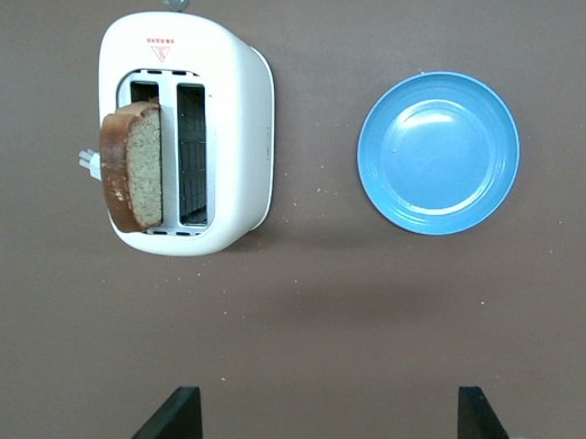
[request] If a tag for the gripper must sit beside it facing away from the toaster, should it go on the gripper's right or left side?
a: right
b: left
[reply] a
[request] Viewing the camera frame through a mirror by mistake, on which side of the gripper would the toaster seem to be, right or left?
a: left
b: right
[reply] b
